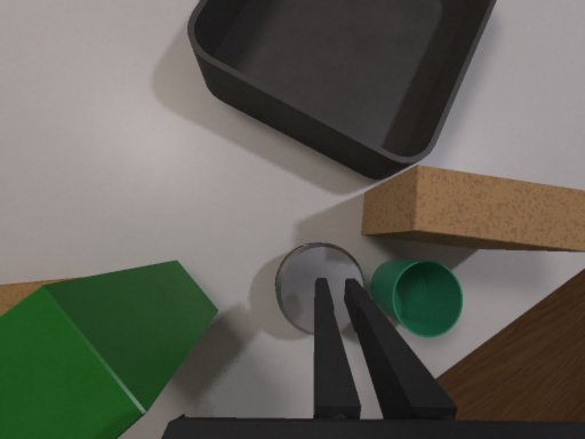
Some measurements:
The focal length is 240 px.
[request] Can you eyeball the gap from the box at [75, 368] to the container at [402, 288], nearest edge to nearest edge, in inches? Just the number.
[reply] 6.2
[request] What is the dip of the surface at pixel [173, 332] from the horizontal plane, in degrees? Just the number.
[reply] 90
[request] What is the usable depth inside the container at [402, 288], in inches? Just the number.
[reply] 1.8
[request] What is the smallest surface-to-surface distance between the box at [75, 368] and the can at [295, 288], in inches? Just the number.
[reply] 2.3
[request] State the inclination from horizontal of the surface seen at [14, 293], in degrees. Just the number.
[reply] 0
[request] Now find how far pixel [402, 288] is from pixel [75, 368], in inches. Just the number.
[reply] 10.3
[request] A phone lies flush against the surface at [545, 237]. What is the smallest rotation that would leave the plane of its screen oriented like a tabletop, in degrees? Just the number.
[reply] 0
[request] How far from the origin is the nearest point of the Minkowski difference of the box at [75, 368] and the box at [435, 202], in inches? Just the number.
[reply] 6.6
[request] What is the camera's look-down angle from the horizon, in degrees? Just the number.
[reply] 82
